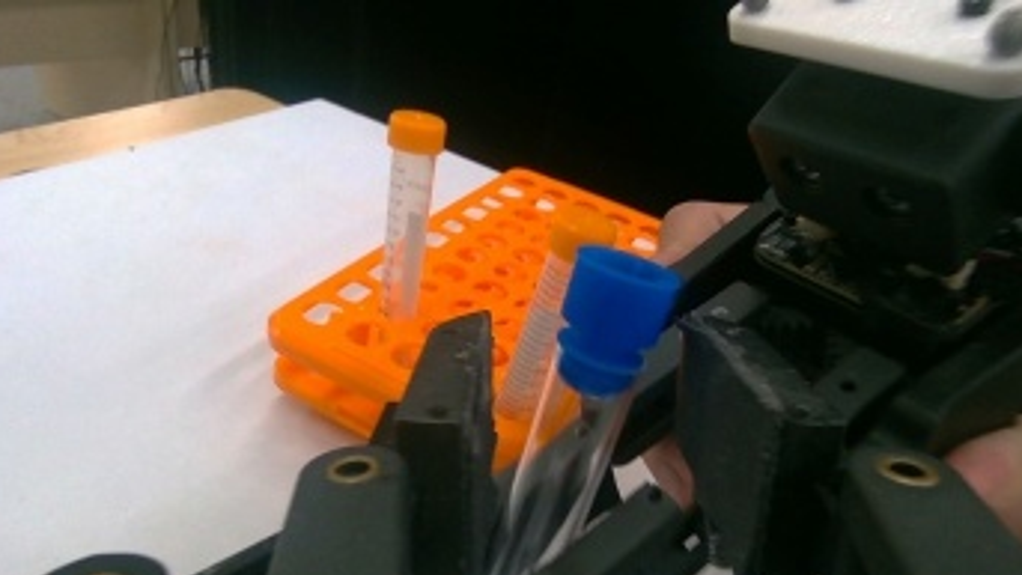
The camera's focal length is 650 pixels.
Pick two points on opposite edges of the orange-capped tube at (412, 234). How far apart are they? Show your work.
True size ~ 8.3 cm
Opposite edges: (409, 318), (417, 112)
Size in the image = sqrt((417 - 409)**2 + (318 - 112)**2) = 206 px
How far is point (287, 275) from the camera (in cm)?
36.8
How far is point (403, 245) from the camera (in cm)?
25.8
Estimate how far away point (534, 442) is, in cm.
10.6
